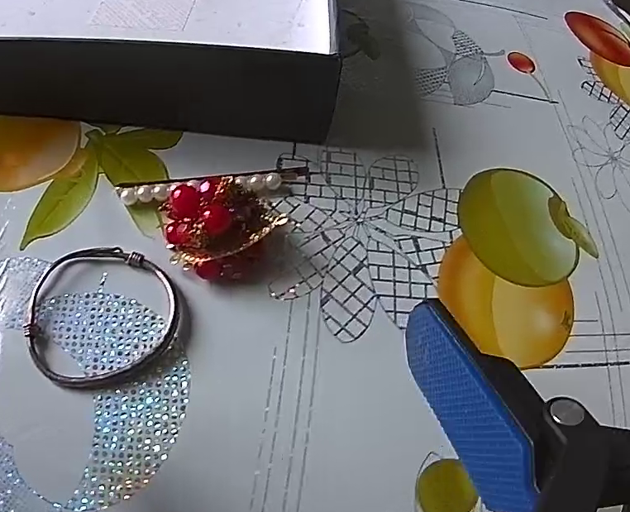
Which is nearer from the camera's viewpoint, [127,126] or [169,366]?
[169,366]

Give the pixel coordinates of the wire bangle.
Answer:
(107, 318)

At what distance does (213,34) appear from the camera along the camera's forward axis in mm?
217

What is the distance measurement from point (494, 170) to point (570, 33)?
155 mm

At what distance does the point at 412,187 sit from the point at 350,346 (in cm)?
6.8

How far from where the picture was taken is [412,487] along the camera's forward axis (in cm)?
13.1

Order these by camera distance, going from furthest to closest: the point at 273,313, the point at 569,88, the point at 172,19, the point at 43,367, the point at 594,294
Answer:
the point at 569,88, the point at 172,19, the point at 594,294, the point at 273,313, the point at 43,367

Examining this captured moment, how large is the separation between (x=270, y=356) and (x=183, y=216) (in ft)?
0.161

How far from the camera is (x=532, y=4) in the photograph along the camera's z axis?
0.287 m

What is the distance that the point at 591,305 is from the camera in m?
0.171

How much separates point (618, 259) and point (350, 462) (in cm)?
13.5

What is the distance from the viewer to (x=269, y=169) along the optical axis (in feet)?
0.601

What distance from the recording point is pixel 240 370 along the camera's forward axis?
0.468 ft

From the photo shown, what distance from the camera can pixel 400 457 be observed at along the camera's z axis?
0.445 ft

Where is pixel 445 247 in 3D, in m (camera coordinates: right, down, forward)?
(0.046, -0.002, 0.176)

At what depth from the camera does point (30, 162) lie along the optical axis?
6.62 inches

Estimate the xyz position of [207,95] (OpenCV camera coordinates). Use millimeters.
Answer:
(-37, -56, 170)
